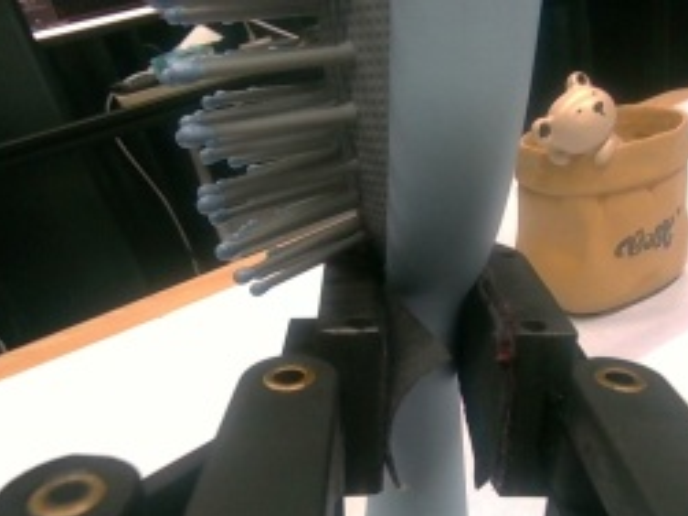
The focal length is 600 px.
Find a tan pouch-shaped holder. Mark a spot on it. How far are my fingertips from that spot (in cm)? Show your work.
Where the fingertips would meet: at (416, 304), depth ≈ 10.8 cm
Tan pouch-shaped holder: at (604, 223), depth ≈ 25.7 cm
Forward = object depth - fingertip depth = 25.7 - 10.8 = 14.9 cm
Right of the fingertips ≈ 8.8 cm
Down from the fingertips ≈ -4.2 cm
Straight-line distance = sqrt(forward^2 + right^2 + down^2) = sqrt(14.9^2 + 8.8^2 + (-4.2)^2) = 17.8 cm
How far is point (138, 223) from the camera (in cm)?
151.6
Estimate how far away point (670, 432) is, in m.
0.07
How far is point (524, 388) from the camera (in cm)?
8.4
